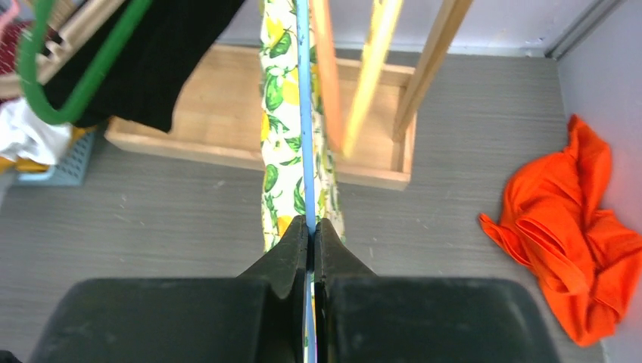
So how far away from us is the spot at pixel (x=68, y=263) in this picture? No need to be exact.
59 centimeters

Checking: how far is the spot at pixel (x=581, y=30) from the orange cloth located at (x=587, y=243)? No need to be exact.
41 centimeters

For this photo, is the spot at pixel (x=208, y=22) or the orange cloth located at (x=587, y=243) closer to the camera?
the spot at pixel (x=208, y=22)

Taking depth into account, what's the distance between the spot at pixel (x=553, y=164) and the spot at pixel (x=378, y=234)? No need to be exact.
35 centimeters

